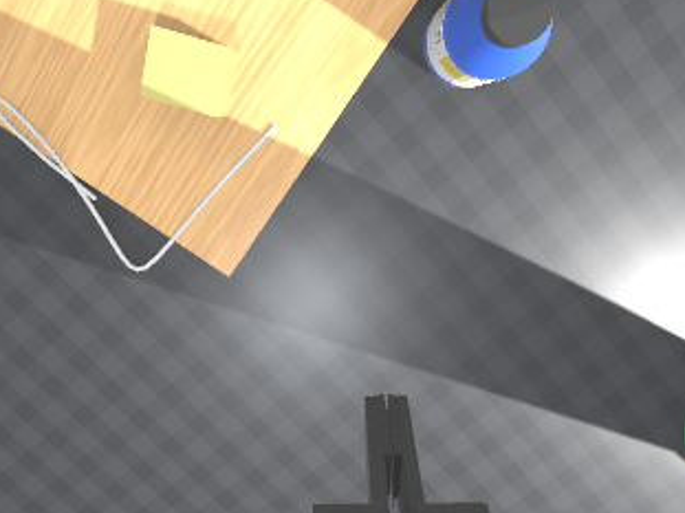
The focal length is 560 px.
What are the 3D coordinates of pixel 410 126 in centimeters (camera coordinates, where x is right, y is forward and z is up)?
(4.6, 38.4, 8.7)

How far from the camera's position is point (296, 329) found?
417 mm

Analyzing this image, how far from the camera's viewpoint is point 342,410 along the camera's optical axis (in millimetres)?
432

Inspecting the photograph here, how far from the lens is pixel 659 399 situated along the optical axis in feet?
1.414

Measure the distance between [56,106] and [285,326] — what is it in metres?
0.217

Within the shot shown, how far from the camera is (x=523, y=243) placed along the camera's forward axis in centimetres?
40.2

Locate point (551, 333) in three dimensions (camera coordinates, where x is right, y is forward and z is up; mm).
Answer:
(156, 418, -58)

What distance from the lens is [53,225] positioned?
0.398 m

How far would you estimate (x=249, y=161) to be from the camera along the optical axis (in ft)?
1.265

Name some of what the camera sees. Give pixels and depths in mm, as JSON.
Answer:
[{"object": "block", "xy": [188, 71], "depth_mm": 344}, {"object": "bottle", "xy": [490, 27], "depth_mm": 261}]

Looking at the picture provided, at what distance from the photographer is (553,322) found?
1.366ft

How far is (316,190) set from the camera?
393mm
